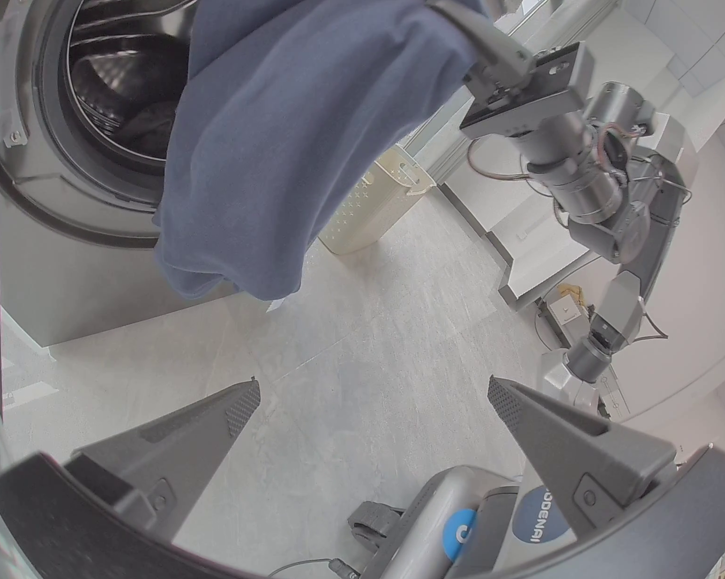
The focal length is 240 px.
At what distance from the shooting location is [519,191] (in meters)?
1.94

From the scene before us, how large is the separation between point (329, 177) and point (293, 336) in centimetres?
51.7

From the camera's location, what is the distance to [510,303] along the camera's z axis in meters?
1.69

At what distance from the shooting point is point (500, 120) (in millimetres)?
121

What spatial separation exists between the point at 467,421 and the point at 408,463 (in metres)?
0.32

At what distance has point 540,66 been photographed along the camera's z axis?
85mm

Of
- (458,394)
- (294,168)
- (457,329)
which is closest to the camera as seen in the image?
(294,168)

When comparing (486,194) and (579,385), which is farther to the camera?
(486,194)

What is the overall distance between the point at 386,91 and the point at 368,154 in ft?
0.13

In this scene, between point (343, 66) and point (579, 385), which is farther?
point (579, 385)

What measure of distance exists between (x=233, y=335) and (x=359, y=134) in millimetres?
512

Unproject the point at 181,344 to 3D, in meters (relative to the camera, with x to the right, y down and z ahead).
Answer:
(-0.360, 0.118, 0.418)

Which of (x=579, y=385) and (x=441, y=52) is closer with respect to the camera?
(x=441, y=52)

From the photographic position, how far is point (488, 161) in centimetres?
197.7

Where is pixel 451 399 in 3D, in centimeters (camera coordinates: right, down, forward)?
(30.4, 39.2, 79.1)

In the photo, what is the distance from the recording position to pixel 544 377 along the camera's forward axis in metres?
0.39

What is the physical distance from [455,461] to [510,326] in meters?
1.15

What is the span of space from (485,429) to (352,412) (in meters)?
0.59

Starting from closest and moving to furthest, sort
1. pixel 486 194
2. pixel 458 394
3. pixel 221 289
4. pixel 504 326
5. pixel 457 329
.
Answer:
pixel 221 289 < pixel 458 394 < pixel 457 329 < pixel 504 326 < pixel 486 194

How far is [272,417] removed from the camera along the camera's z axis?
1.514 ft

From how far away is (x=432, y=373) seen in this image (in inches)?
32.03

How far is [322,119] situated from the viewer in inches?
4.11

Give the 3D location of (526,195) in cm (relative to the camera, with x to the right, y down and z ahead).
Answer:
(156.4, -86.3, 192.0)
